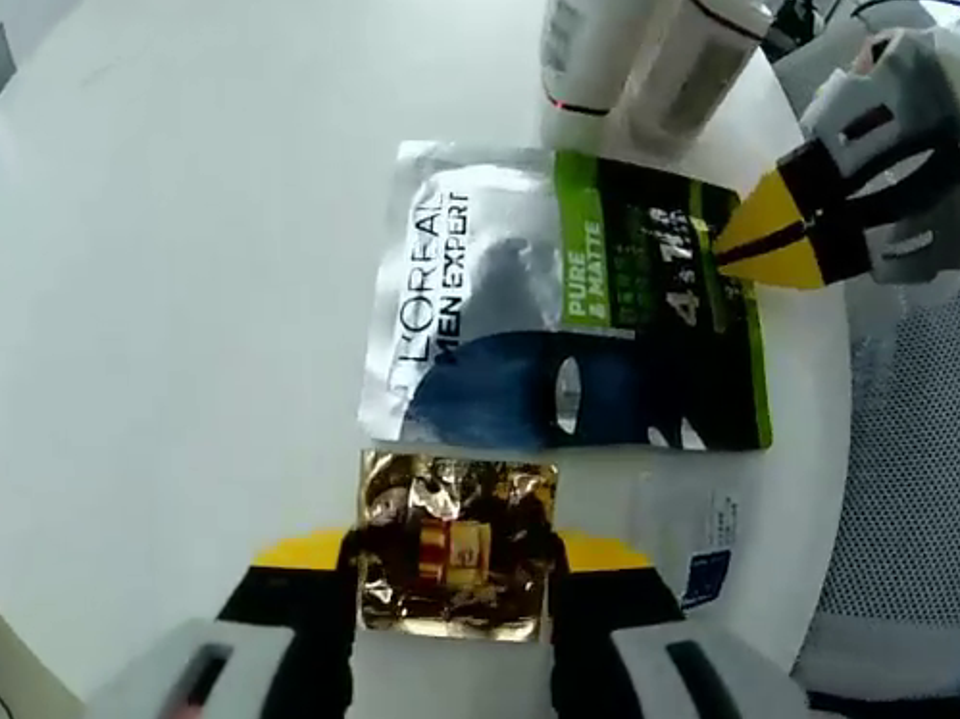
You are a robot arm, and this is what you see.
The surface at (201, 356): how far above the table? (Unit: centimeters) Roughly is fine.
0
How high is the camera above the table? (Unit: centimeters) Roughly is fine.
13
